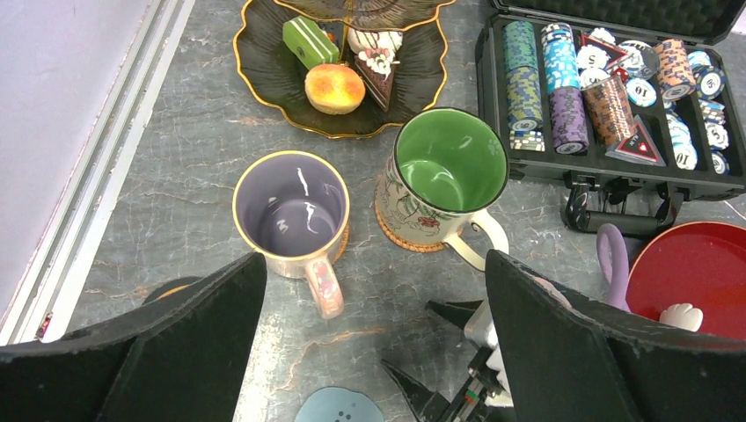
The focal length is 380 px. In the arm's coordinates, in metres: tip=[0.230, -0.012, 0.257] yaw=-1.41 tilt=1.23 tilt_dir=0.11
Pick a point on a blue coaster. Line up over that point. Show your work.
Blue coaster: pixel (335, 404)
Spot straight below the gripper: (342, 315)
Offset right in the picture ~ -0.004 m
Offset up in the picture ~ -0.081 m
Picture right, in the arm's axes = (cos(yaw), sin(yaw)) = (cos(-1.41), sin(-1.41)) = (0.160, -0.987)
Picture up, in the arm's axes = (-sin(yaw), cos(yaw)) = (0.987, 0.160)
Move = offset right * picture right + offset up * picture up = -0.004 * (0.160, -0.987) + (-0.081) * (0.987, 0.160) = (-0.081, -0.009) m
New position = tip + move = (0.230, -0.012) + (-0.081, -0.009) = (0.149, -0.021) m
Distance to move = sqrt((-0.081)**2 + (-0.009)**2) = 0.081 m
Lined up to begin with (within 0.02 m)? 0.081 >= 0.02, so no
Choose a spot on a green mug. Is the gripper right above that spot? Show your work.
Green mug: pixel (443, 178)
Spot straight below the gripper: (342, 315)
Offset right in the picture ~ 0.108 m
Offset up in the picture ~ 0.148 m
Picture right, in the arm's axes = (cos(yaw), sin(yaw)) = (cos(-1.41), sin(-1.41)) = (0.160, -0.987)
Picture up, in the arm's axes = (-sin(yaw), cos(yaw)) = (0.987, 0.160)
Move = offset right * picture right + offset up * picture up = 0.108 * (0.160, -0.987) + 0.148 * (0.987, 0.160) = (0.163, -0.083) m
New position = tip + move = (0.230, -0.012) + (0.163, -0.083) = (0.393, -0.095) m
Distance to move = sqrt(0.163**2 + (-0.083)**2) = 0.183 m
Lined up (within 0.02 m)? 0.183 >= 0.02, so no
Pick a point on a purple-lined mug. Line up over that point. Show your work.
Purple-lined mug: pixel (291, 197)
Spot straight below the gripper: (342, 315)
Offset right in the picture ~ -0.054 m
Offset up in the picture ~ 0.106 m
Picture right, in the arm's axes = (cos(yaw), sin(yaw)) = (cos(-1.41), sin(-1.41)) = (0.160, -0.987)
Picture up, in the arm's axes = (-sin(yaw), cos(yaw)) = (0.987, 0.160)
Move = offset right * picture right + offset up * picture up = -0.054 * (0.160, -0.987) + 0.106 * (0.987, 0.160) = (0.096, 0.070) m
New position = tip + move = (0.230, -0.012) + (0.096, 0.070) = (0.326, 0.058) m
Distance to move = sqrt(0.096**2 + 0.070**2) = 0.119 m
Lined up to begin with (within 0.02 m)? 0.119 >= 0.02, so no
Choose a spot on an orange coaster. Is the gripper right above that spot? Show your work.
Orange coaster: pixel (418, 248)
Spot straight below the gripper: (342, 315)
Offset right in the picture ~ 0.079 m
Offset up in the picture ~ 0.070 m
Picture right, in the arm's axes = (cos(yaw), sin(yaw)) = (cos(-1.41), sin(-1.41)) = (0.160, -0.987)
Picture up, in the arm's axes = (-sin(yaw), cos(yaw)) = (0.987, 0.160)
Move = offset right * picture right + offset up * picture up = 0.079 * (0.160, -0.987) + 0.070 * (0.987, 0.160) = (0.082, -0.067) m
New position = tip + move = (0.230, -0.012) + (0.082, -0.067) = (0.312, -0.079) m
Distance to move = sqrt(0.082**2 + (-0.067)**2) = 0.106 m
Lined up (within 0.02 m)? 0.106 >= 0.02, so no
